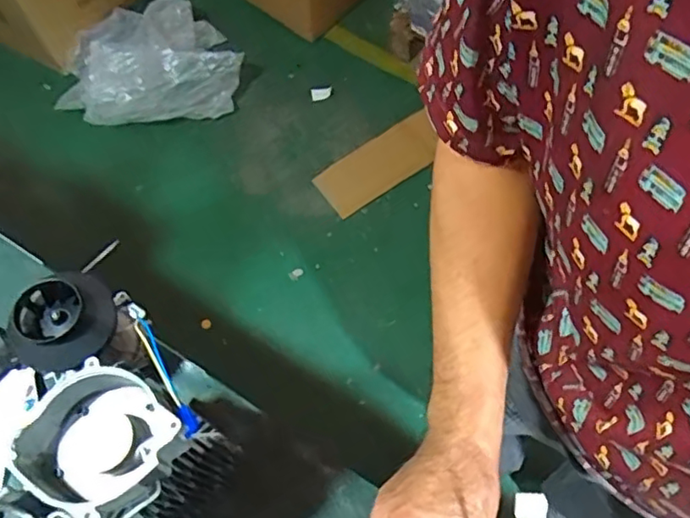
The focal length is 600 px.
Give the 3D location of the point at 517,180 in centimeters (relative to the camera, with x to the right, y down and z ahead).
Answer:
(12.4, -5.6, 42.4)

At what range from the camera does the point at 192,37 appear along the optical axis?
6.302ft

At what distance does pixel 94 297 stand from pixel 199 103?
1225 millimetres

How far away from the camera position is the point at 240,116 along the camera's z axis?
176.5 centimetres

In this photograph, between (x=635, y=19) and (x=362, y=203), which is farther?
(x=362, y=203)

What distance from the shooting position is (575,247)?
29.5 cm

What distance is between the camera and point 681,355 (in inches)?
10.27

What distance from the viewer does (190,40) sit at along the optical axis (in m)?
1.921

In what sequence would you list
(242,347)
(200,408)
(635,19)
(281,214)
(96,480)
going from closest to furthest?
(635,19)
(96,480)
(200,408)
(242,347)
(281,214)

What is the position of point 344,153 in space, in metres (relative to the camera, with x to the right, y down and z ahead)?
(0.000, -0.308, 1.776)

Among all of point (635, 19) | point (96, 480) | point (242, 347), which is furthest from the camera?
point (242, 347)

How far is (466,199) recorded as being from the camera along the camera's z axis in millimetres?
426

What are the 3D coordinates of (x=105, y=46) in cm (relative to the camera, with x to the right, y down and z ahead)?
(-64.9, -57.5, 169.6)

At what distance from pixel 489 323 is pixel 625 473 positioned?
0.132 metres

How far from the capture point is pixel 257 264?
1.566m

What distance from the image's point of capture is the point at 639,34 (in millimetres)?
218

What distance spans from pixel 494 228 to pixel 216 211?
1284 millimetres

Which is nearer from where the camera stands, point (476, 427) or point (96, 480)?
point (476, 427)

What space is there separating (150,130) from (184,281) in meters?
0.515

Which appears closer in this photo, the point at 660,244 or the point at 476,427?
the point at 660,244

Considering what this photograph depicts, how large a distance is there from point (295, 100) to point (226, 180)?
1.159 ft

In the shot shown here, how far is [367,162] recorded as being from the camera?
69.36 inches

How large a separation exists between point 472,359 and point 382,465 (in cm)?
92.8
